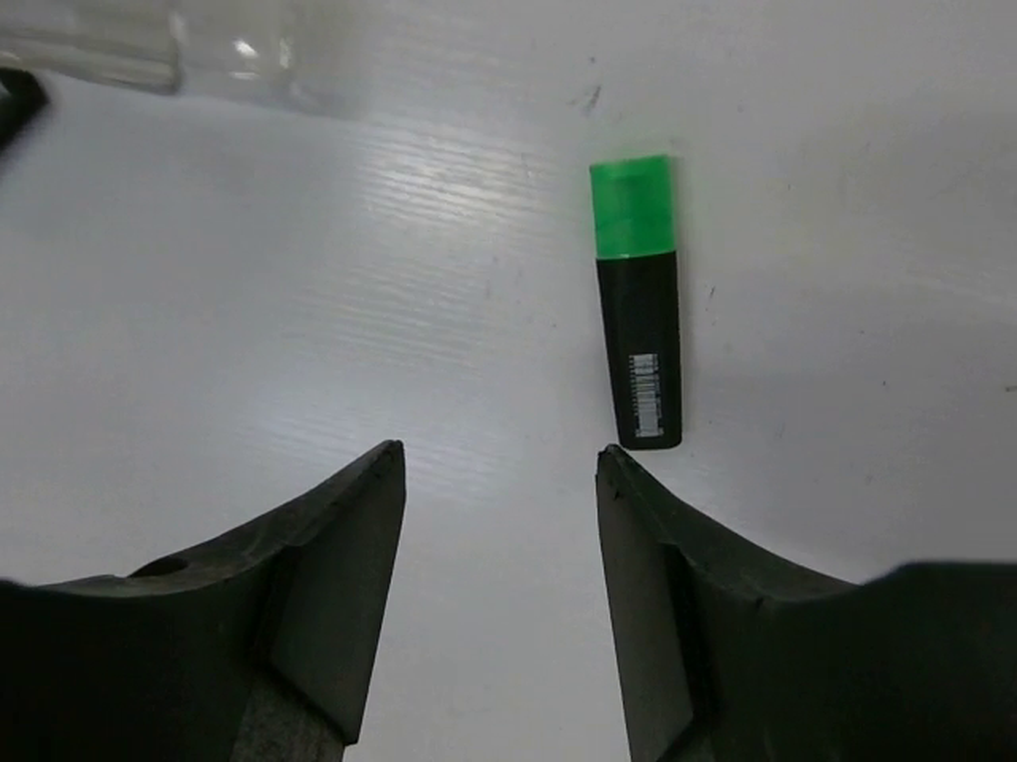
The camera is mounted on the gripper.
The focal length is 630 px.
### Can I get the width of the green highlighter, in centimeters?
2.6

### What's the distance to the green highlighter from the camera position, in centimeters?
20.7

